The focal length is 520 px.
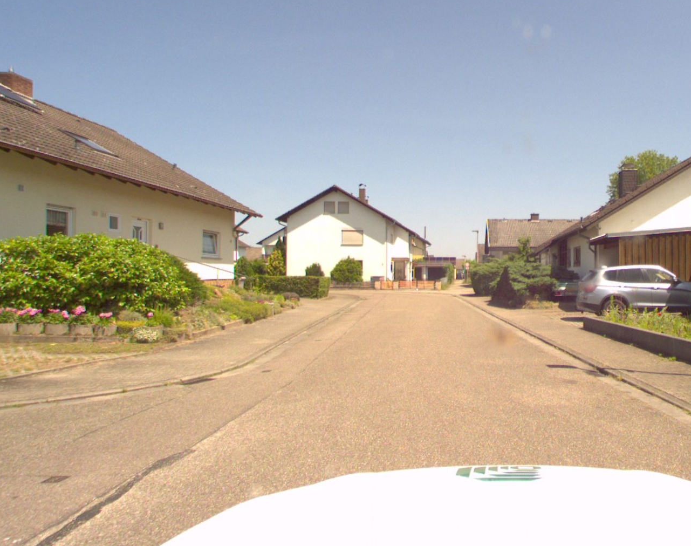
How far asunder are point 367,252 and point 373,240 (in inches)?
48.2

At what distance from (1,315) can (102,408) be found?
6.41 m

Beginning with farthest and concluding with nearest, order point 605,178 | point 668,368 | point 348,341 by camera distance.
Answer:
point 605,178, point 348,341, point 668,368

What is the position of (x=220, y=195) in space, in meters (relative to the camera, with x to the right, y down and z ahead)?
(-5.23, -3.52, 26.38)

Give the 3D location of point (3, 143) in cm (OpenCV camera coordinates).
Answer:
(-695, -277, 1373)

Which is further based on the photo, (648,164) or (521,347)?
(648,164)

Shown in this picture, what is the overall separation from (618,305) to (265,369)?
330 inches

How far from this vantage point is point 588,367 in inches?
317

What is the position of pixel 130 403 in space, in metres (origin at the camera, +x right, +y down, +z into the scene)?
(-2.39, 1.54, 7.23)

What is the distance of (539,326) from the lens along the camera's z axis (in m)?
14.0

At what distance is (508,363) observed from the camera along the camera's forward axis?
847 centimetres

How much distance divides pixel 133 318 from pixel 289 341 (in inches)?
124

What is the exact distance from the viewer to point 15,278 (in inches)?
498

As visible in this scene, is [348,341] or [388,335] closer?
[348,341]

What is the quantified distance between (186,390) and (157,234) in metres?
13.7

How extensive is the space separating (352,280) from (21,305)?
35462 mm

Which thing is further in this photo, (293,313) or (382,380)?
(293,313)

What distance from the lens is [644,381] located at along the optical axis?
6.54 m

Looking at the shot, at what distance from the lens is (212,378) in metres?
9.03

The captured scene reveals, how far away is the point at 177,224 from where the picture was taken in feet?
71.6

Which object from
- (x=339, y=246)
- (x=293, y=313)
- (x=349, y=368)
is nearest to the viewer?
(x=349, y=368)

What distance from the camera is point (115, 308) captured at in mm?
12979

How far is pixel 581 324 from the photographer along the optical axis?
13.8 metres
